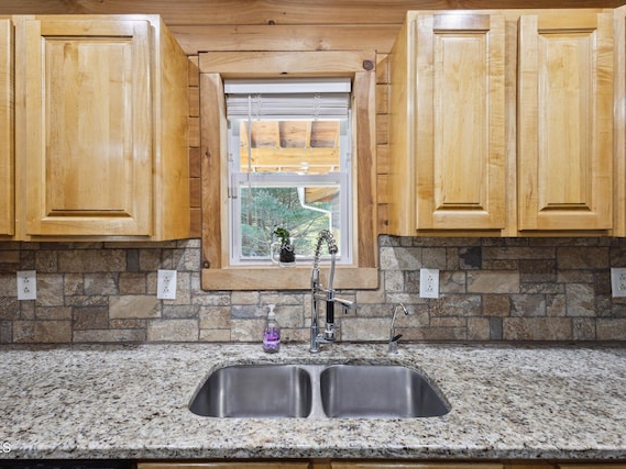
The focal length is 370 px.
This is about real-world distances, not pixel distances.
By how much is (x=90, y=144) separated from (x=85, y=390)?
85cm

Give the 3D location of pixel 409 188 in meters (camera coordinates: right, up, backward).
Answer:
(0.36, 0.17, -1.37)

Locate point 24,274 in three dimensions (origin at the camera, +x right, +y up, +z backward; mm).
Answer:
(-1305, -179, -1631)

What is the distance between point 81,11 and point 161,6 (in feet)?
1.20

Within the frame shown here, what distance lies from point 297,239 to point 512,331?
108 centimetres

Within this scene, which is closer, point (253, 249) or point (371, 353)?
point (371, 353)

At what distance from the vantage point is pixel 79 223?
1306 mm

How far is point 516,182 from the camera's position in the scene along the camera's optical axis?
4.48ft

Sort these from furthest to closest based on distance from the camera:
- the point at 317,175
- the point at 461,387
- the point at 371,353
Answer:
1. the point at 317,175
2. the point at 371,353
3. the point at 461,387

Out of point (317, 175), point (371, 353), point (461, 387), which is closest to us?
point (461, 387)

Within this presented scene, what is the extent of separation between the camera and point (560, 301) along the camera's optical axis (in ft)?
5.55

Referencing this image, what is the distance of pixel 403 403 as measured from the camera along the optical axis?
146 centimetres

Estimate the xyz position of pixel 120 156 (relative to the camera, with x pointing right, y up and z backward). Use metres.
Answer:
(-0.70, 0.28, -1.31)

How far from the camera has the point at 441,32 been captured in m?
1.34

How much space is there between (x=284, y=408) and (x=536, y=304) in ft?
3.98

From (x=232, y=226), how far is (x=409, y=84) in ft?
3.36

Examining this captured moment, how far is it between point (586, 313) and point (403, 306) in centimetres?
88

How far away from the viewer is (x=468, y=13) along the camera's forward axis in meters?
1.34

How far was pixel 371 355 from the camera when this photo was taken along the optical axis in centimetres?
152

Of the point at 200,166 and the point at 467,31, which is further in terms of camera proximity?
the point at 200,166

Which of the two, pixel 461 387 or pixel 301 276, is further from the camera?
pixel 301 276

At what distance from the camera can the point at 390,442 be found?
942 mm

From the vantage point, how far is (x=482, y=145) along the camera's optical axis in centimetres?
135
